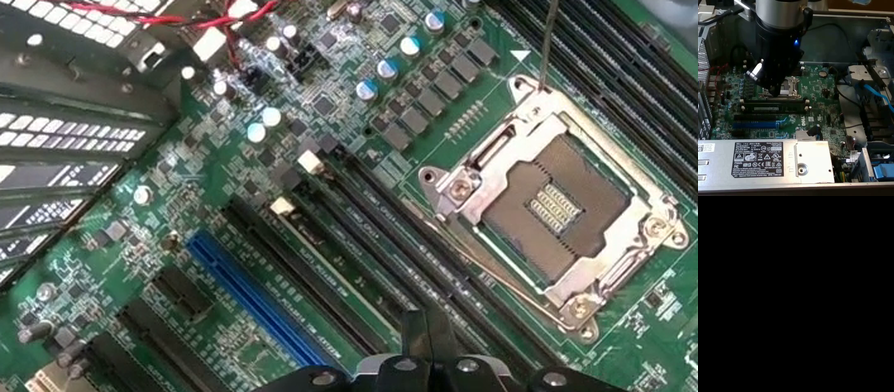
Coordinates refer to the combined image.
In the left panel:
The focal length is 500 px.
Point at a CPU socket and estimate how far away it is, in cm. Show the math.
Location: (561, 209)
Endpoints: (482, 141), (624, 281)
Span in the image = sqrt((624 - 482)^2 + (281 - 141)^2) = 199 px
Real span: about 8.4 cm
Distance from the camera = focal length * real span / span in the image = 500 * 8.4 / 199 = 21.1 cm
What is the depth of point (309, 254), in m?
0.214
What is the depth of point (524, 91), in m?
0.217
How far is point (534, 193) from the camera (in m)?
0.212
